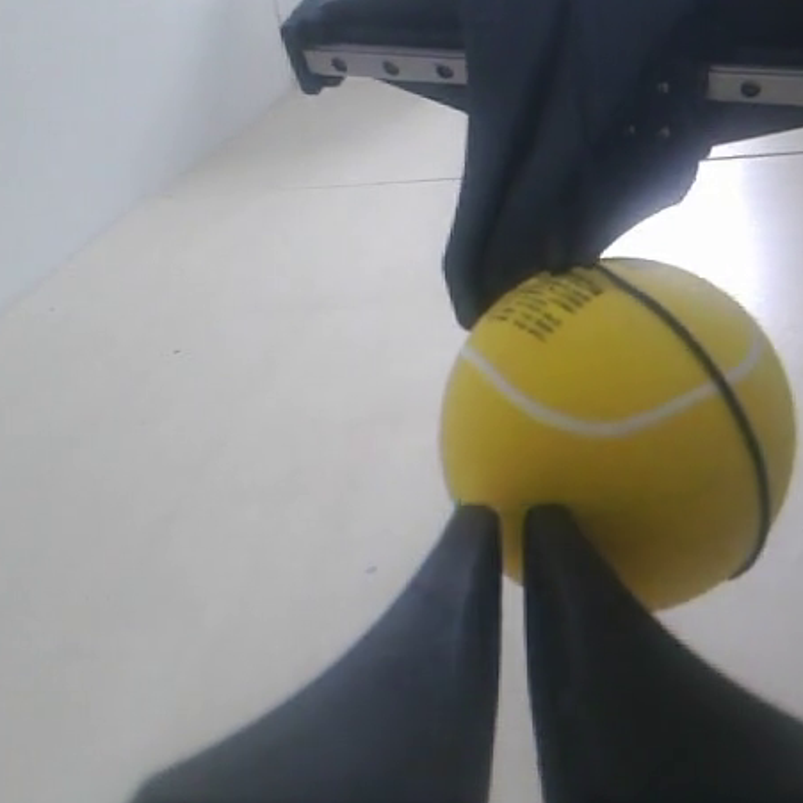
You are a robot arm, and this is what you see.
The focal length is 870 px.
(1) Where do I need to move, side to side and up and down, to be pointing at the ball at (x=618, y=433)? A rough figure will do.
Solution: Right by 14 mm and up by 17 mm.
(2) how far forward must the claw go to be level with the ball at (x=618, y=433)
A) 17 mm
B) 29 mm
C) 85 mm
D) 50 mm
Solution: A
